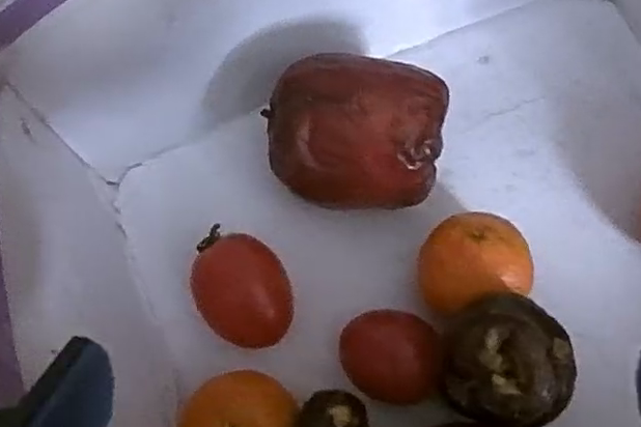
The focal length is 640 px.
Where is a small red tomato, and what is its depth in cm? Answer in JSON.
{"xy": [238, 279], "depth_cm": 20.4}
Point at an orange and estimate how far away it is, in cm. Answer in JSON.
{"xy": [238, 420], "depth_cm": 18.7}
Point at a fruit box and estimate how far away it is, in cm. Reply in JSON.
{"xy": [618, 3], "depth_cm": 27.0}
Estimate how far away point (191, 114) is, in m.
0.232
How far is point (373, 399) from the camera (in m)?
0.206
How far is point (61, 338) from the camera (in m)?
0.147
